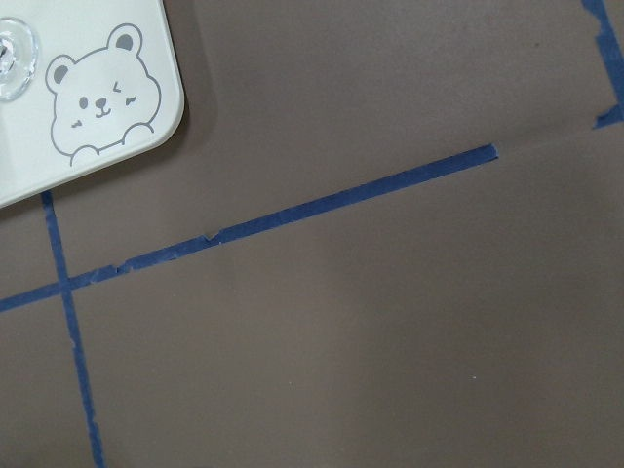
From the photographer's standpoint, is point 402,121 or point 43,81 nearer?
point 402,121

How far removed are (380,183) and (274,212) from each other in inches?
2.90

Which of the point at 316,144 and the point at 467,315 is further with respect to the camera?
the point at 316,144

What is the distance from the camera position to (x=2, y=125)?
0.374 m

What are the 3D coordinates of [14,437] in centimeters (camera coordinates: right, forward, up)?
(-24.1, 36.0, -16.5)

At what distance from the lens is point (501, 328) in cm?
26.2

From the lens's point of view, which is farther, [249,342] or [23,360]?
[23,360]

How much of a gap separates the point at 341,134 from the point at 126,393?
9.59 inches

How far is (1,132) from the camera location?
37.3 centimetres

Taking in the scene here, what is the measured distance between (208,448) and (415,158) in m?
0.241

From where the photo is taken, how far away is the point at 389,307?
280 mm

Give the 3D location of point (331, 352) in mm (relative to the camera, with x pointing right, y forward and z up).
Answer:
(12, 290, -77)

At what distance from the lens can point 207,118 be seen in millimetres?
321

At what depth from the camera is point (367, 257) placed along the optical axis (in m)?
0.285

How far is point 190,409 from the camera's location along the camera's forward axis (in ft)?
1.039

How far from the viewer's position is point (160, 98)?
12.95 inches

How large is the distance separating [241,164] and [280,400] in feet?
0.530

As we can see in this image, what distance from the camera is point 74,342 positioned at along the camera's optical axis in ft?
1.139

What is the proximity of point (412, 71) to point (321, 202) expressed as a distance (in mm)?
100

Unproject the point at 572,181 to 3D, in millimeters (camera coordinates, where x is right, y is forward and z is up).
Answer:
(146, 254, 29)

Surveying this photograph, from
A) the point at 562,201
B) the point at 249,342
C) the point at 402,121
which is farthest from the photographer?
the point at 249,342

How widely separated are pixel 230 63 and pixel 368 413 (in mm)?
253

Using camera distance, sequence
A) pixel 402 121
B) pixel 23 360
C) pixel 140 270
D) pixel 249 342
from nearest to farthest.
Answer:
pixel 402 121 < pixel 249 342 < pixel 140 270 < pixel 23 360
